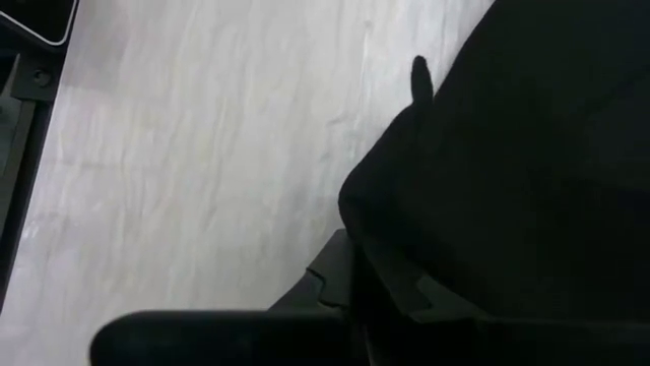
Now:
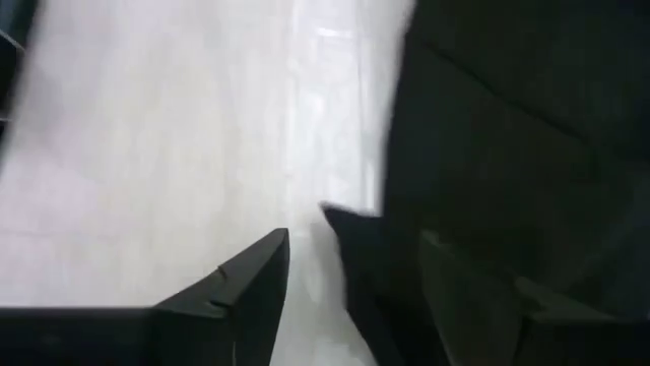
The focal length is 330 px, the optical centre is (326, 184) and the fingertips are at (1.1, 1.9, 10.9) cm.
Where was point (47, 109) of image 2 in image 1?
[105, 37]
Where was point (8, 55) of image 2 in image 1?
out of view
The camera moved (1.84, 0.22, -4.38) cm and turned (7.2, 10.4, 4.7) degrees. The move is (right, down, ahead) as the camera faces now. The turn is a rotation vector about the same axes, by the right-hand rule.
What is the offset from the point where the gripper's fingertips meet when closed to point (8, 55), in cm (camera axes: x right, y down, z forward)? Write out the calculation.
In image 1: out of view, so can't triangulate
Depth ≈ 17.2 cm
Right of the camera ≈ -16.8 cm
Down from the camera ≈ -6.8 cm
From the fingertips = (right, down, depth) - fingertips = (-16.8, -6.8, 17.2) - (1.1, 1.9, 10.9) = (-17.9, -8.7, 6.3) cm
Between the fingers? no
